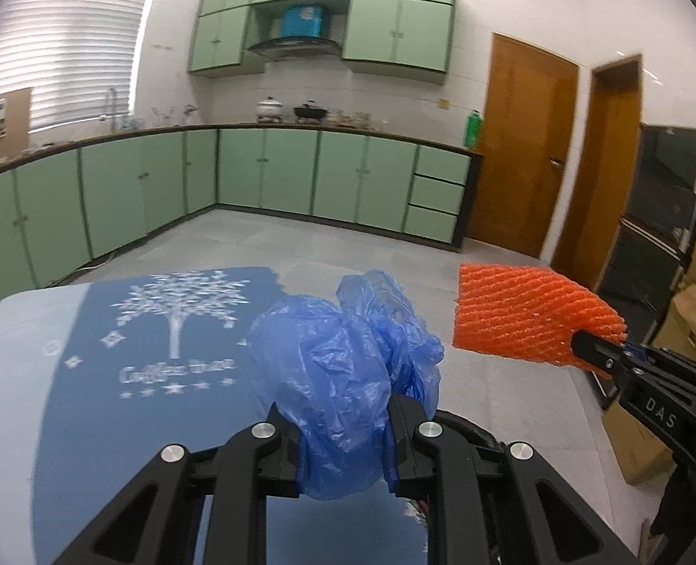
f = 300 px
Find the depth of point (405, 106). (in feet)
7.4 feet
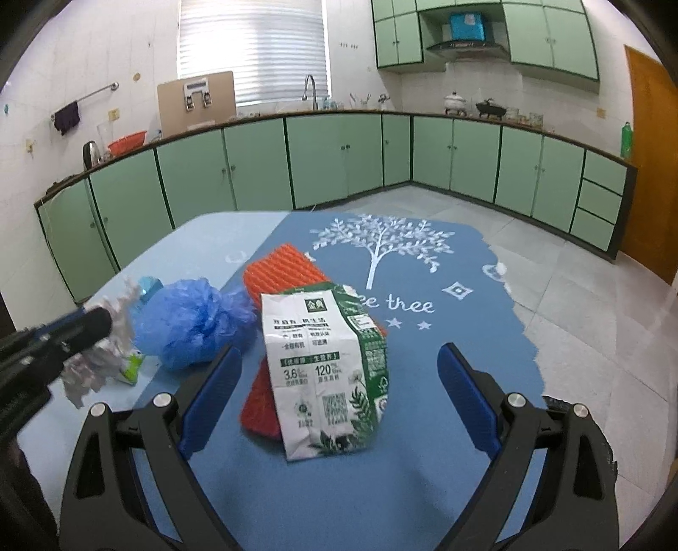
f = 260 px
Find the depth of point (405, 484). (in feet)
0.4 feet
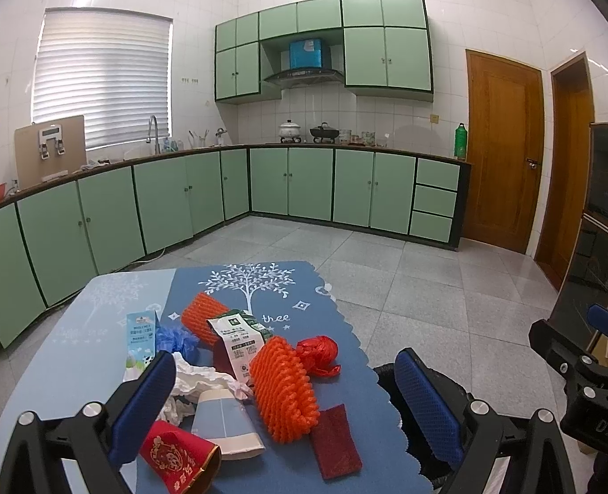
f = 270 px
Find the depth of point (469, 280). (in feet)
5.4 feet
